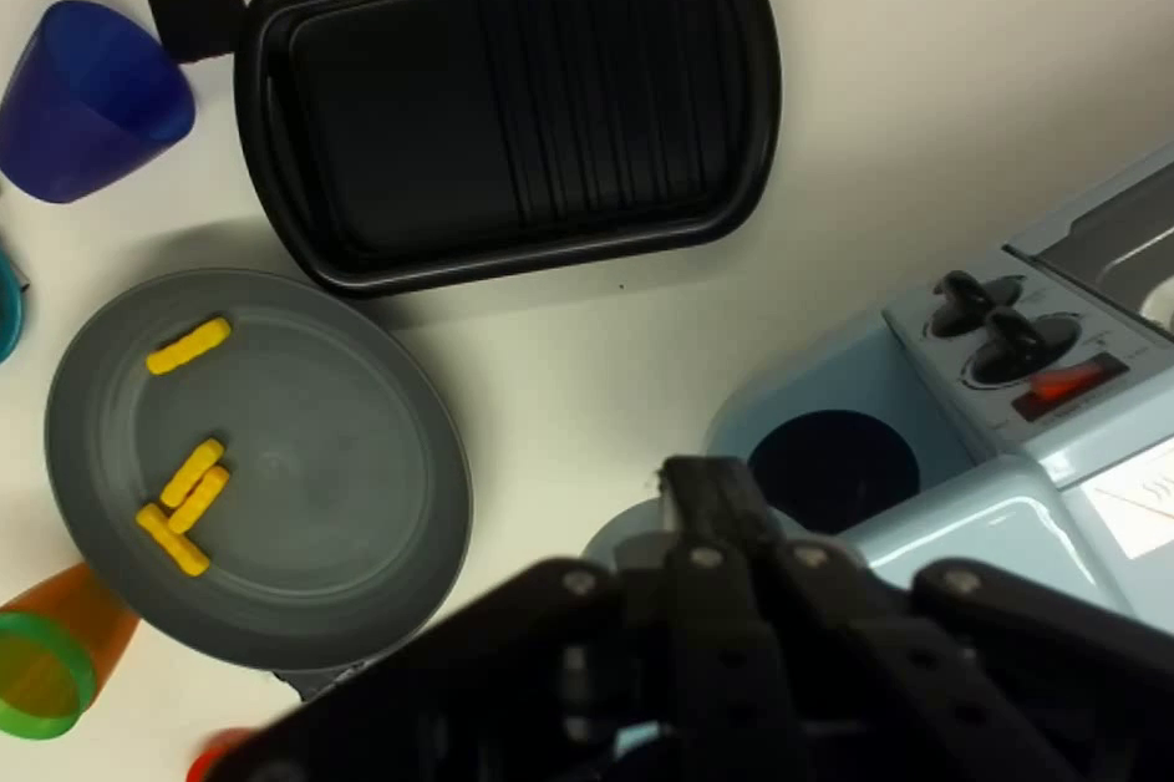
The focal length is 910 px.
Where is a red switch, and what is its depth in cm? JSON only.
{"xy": [1067, 382], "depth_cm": 29.7}
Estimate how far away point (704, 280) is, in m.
0.490
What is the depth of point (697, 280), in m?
0.491
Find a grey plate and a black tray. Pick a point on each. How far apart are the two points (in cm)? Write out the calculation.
Grey plate: at (329, 450), depth ≈ 55.3 cm
Black tray: at (503, 115), depth ≈ 47.0 cm
Gap across the image ≈ 20.7 cm
Depth gap = 55.3 − 47.0 = 8.3 cm
Distance = √(gap across the image² + depth gap²) = √(20.7² + 8.3²) = 22.3 cm
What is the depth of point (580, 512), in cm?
55.5
